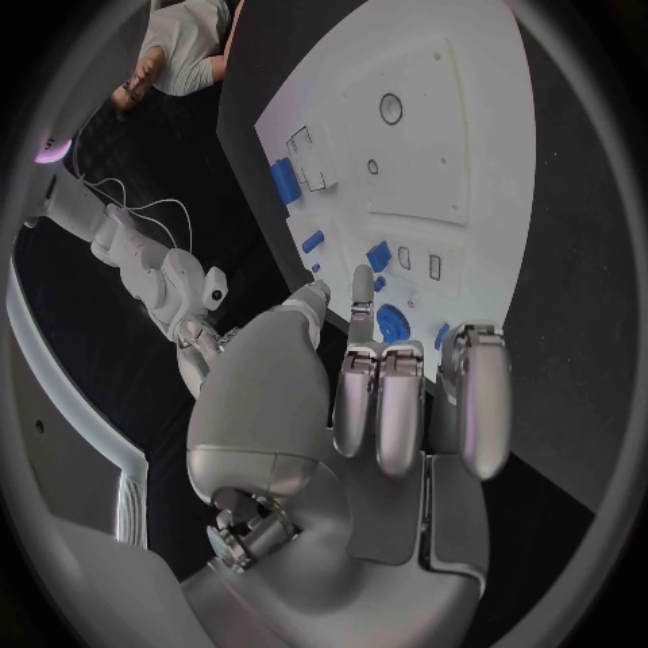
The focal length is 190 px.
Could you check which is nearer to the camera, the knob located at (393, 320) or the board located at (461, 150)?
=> the board
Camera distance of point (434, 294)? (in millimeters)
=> 183 mm
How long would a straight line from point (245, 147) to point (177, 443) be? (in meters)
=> 1.668 m
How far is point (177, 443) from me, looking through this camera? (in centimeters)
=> 107.5 cm
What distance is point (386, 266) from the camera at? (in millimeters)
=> 213 mm
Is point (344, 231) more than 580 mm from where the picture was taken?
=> no
